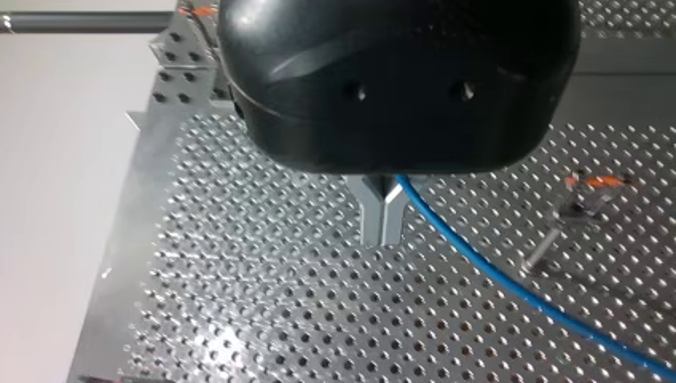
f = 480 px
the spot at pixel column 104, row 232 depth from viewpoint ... 50.6 centimetres
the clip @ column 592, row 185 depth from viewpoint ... 29.9 centimetres
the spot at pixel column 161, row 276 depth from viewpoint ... 46.8 centimetres
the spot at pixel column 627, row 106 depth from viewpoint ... 50.5 centimetres
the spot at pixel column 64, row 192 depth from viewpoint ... 53.1 centimetres
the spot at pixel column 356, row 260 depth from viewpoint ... 45.3 centimetres
